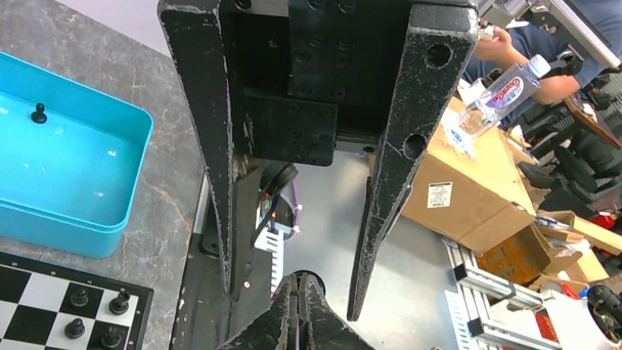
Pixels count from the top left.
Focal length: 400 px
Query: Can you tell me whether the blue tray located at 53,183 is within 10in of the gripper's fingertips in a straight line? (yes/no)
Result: no
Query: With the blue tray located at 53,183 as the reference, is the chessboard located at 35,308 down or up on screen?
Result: down
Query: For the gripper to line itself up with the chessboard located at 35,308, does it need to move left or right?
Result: left
